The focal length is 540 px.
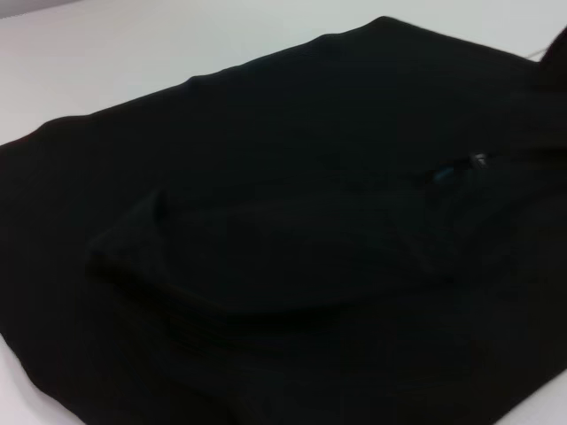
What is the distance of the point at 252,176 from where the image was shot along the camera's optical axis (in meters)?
0.38

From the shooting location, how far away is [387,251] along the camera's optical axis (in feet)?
0.99

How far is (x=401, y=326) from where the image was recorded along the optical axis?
0.27 m

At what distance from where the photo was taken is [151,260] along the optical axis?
0.31 meters

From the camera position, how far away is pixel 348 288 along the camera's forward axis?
0.928 ft

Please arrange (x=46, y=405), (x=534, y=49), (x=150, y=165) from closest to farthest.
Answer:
(x=46, y=405) < (x=150, y=165) < (x=534, y=49)

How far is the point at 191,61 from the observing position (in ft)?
1.82

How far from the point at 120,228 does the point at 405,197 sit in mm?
180

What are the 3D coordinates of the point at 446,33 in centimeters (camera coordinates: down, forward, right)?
(-19.9, 59.4, 18.4)

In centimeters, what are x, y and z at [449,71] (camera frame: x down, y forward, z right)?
(-13.5, 50.7, 16.1)

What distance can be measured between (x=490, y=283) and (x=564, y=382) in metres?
0.06

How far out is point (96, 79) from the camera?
1.731ft

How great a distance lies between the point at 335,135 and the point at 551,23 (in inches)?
13.85

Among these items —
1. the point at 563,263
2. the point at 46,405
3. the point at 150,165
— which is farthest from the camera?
the point at 150,165

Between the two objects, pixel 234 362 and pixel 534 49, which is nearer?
pixel 234 362

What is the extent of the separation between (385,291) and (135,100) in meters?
0.31

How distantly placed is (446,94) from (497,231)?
190 millimetres

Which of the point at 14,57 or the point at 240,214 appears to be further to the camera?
the point at 14,57

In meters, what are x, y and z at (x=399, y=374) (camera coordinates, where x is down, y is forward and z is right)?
(0.071, 0.243, 0.054)

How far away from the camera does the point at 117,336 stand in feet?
0.89

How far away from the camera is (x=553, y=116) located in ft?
1.37

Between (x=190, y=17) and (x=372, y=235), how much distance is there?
0.47m

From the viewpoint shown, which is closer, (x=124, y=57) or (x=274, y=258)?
(x=274, y=258)
